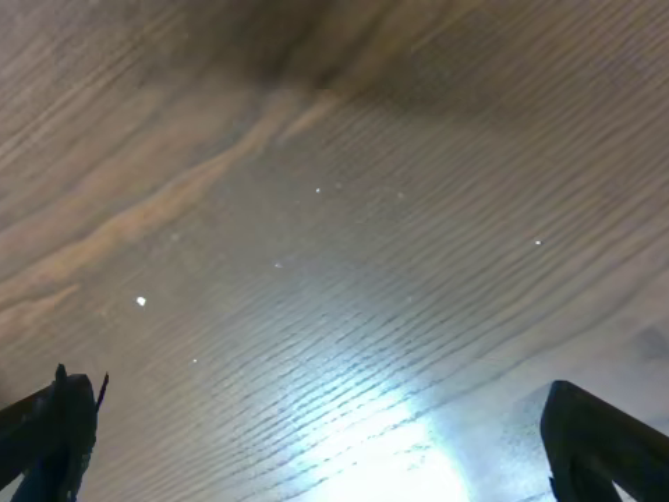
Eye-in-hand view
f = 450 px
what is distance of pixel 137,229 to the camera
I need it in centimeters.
roughly 24.2 centimeters
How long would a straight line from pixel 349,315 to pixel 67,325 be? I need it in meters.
roughly 0.160 meters
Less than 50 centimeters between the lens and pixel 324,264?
yes
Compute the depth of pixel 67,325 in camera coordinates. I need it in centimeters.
roughly 25.1 centimeters
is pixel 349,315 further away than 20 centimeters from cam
yes
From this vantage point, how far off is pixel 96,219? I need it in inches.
roughly 9.5 inches
